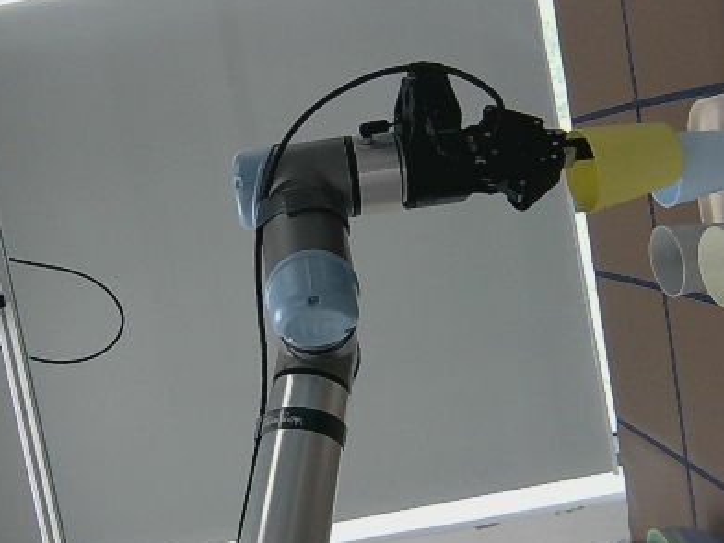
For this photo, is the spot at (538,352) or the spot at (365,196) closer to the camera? the spot at (365,196)
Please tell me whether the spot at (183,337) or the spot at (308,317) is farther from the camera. the spot at (183,337)
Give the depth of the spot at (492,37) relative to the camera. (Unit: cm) approximately 250cm
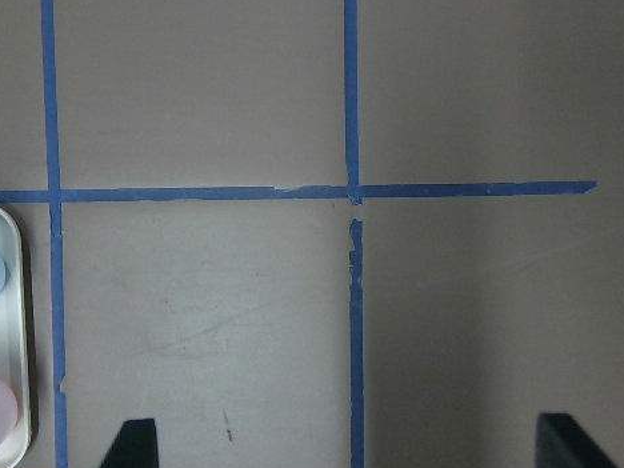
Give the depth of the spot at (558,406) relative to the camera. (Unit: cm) approximately 50cm
